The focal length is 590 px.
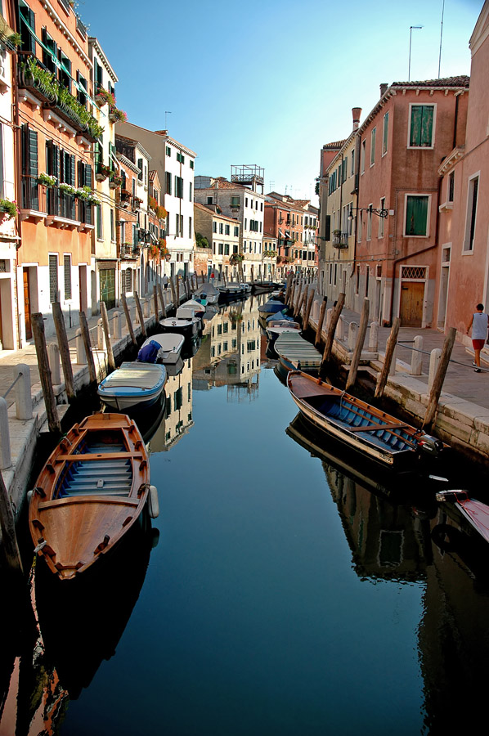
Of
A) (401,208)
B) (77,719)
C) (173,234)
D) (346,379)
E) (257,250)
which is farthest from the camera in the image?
(257,250)

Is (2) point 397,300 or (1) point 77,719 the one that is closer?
(1) point 77,719

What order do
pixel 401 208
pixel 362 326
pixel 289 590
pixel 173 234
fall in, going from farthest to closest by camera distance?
pixel 173 234
pixel 401 208
pixel 362 326
pixel 289 590

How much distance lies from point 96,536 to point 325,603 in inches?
91.8

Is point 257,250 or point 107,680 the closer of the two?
point 107,680

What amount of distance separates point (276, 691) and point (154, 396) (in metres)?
7.85

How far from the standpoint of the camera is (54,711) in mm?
4445

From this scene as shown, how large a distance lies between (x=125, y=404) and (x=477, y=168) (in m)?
9.53

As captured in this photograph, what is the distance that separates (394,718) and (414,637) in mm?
1058

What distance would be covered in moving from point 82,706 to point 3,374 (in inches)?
287

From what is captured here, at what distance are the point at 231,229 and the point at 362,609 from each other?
51642mm

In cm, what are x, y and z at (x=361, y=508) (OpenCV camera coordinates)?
(162, 194, 820)

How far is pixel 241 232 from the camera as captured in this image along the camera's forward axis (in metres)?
57.9

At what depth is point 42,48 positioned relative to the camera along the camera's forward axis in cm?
1485

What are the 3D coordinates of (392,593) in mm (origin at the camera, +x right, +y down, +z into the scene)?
(1521, 2309, 6082)

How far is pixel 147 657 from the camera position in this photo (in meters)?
5.02

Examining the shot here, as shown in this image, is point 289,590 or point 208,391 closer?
point 289,590

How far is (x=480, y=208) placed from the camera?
43.5ft

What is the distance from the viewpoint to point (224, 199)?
57.1 metres

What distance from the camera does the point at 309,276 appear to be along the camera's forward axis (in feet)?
205

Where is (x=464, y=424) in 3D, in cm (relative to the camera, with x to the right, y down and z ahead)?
(322, 83, 866)

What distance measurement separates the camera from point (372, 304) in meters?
22.5

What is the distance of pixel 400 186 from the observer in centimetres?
1939
